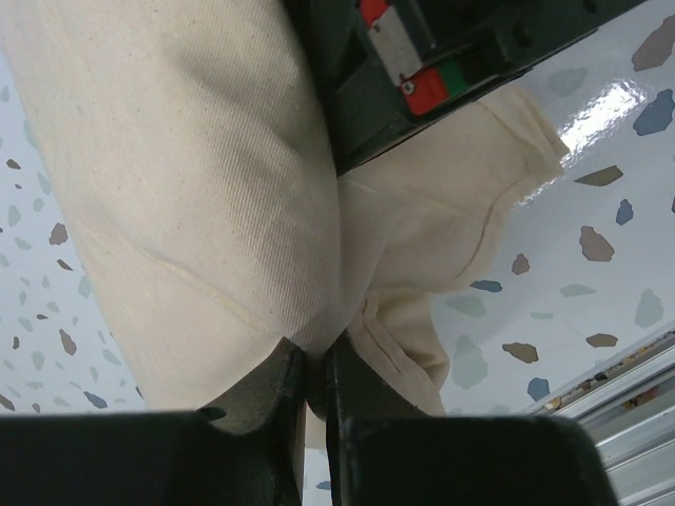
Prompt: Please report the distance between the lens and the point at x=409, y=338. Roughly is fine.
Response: 19 centimeters

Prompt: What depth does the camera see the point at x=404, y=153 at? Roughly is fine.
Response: 18 centimeters

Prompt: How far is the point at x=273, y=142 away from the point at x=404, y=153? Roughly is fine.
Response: 8 centimeters

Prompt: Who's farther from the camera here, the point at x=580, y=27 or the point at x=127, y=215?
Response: The point at x=127, y=215

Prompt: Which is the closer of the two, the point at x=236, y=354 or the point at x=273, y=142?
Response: The point at x=273, y=142

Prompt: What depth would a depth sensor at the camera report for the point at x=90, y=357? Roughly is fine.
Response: 31 centimeters

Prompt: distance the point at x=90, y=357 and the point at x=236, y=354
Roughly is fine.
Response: 23 centimeters

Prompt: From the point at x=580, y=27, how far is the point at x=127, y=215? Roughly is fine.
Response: 16 centimeters

